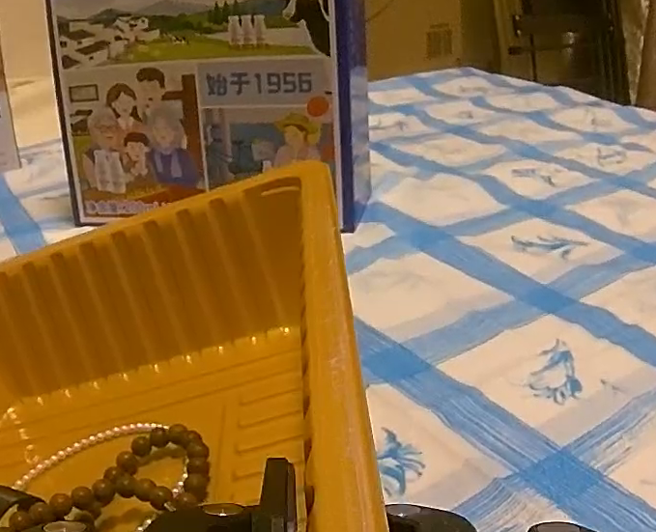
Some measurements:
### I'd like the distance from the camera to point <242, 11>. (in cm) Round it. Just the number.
47

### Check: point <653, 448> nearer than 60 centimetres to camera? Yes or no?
Yes.

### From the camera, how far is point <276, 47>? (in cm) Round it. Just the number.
48

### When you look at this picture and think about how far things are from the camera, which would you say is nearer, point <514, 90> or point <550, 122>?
point <550, 122>

